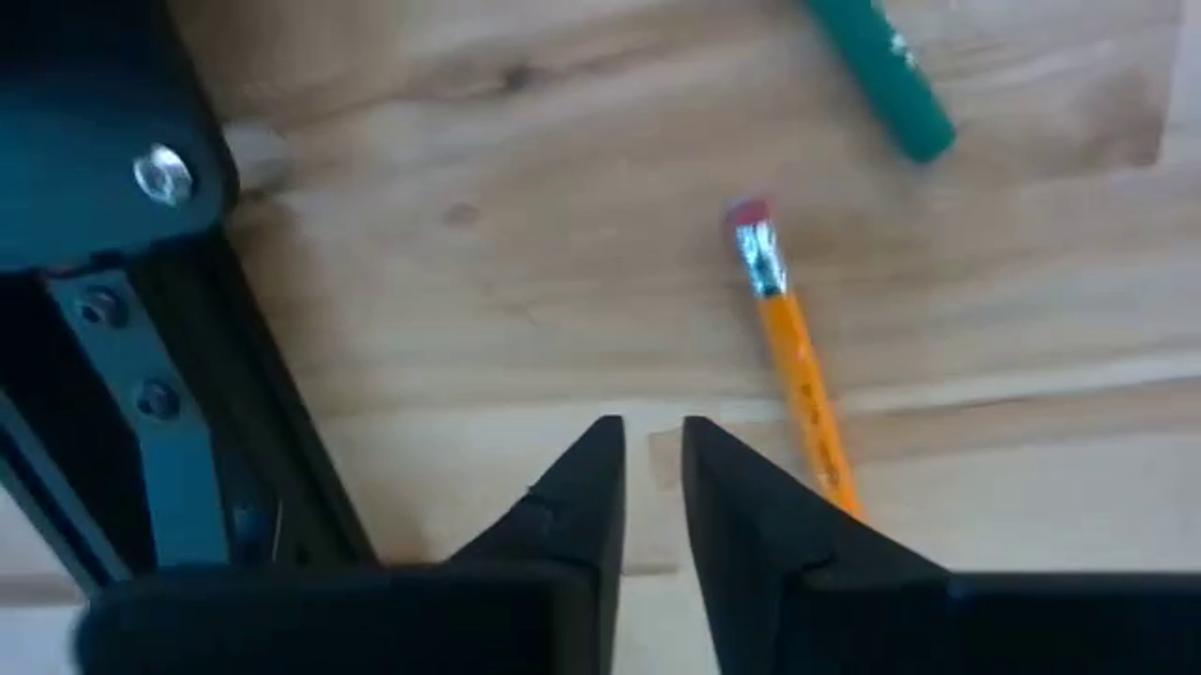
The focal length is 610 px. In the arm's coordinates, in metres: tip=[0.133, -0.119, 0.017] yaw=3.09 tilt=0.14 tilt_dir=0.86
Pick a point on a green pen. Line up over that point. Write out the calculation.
Green pen: at (882, 75)
Where the gripper would land: (662, 378)
Gap right in the image ~ 0.033 m
Gap up in the image ~ 0.062 m
Image right, in the arm's axes = (cos(yaw), sin(yaw)) = (cos(3.09), sin(3.09)) = (-0.999, 0.052)
Image up, in the arm's axes = (-sin(yaw), cos(yaw)) = (-0.052, -0.999)
Move = gap right * image right + gap up * image up = 0.033 * (-0.999, 0.052) + 0.062 * (-0.052, -0.999) = (-0.036, -0.060) m
New position = tip + move = (0.133, -0.119) + (-0.036, -0.060) = (0.097, -0.179) m
Length of the move = sqrt((-0.036)**2 + (-0.060)**2) = 0.070 m
Lined up already (within 0.02 m)? 0.070 >= 0.02, so no
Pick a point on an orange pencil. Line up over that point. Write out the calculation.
Orange pencil: at (798, 357)
Where the gripper would land: (662, 378)
Gap right in the image ~ 0.027 m
Gap up in the image ~ 0.009 m
Image right, in the arm's axes = (cos(yaw), sin(yaw)) = (cos(3.09), sin(3.09)) = (-0.999, 0.052)
Image up, in the arm's axes = (-sin(yaw), cos(yaw)) = (-0.052, -0.999)
Move = gap right * image right + gap up * image up = 0.027 * (-0.999, 0.052) + 0.009 * (-0.052, -0.999) = (-0.027, -0.008) m
New position = tip + move = (0.133, -0.119) + (-0.027, -0.008) = (0.106, -0.127) m
Length of the move = sqrt((-0.027)**2 + (-0.008)**2) = 0.028 m
Lined up already (within 0.02 m)? 0.028 >= 0.02, so no
